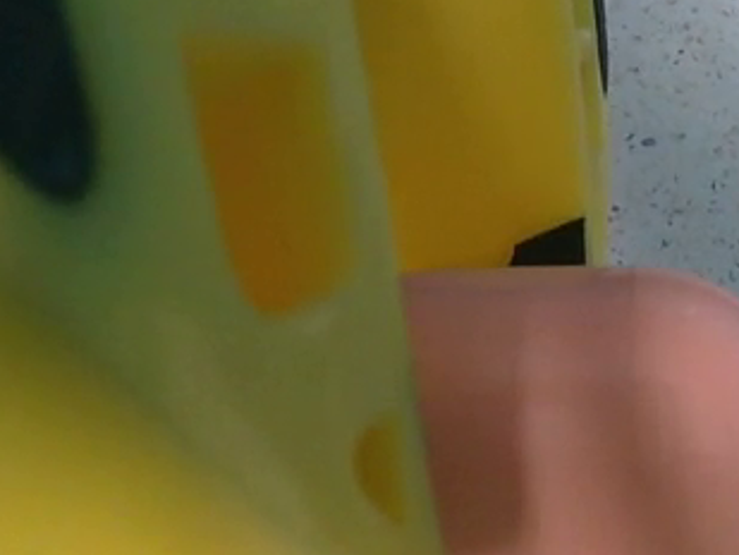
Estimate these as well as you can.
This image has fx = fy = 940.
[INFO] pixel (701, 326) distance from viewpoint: 6 cm
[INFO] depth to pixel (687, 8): 34 cm
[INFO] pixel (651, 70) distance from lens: 33 cm
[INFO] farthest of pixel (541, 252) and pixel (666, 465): Pixel (541, 252)
